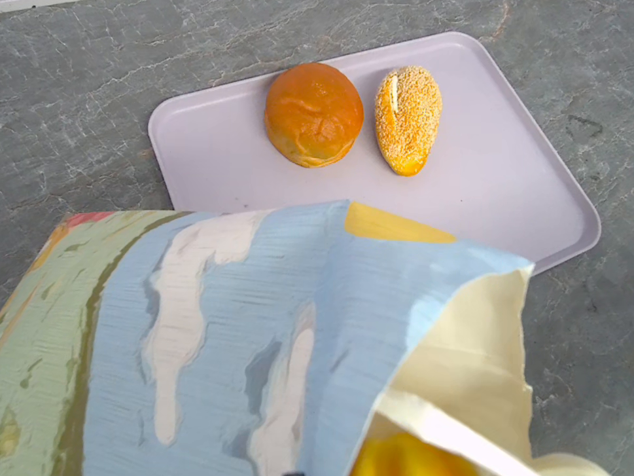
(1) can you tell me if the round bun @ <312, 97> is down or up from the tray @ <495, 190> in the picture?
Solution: Up.
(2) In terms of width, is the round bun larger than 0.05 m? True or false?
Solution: True.
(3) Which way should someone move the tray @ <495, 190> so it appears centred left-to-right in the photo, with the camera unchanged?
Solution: Left.
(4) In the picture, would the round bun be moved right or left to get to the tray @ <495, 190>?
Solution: Right.
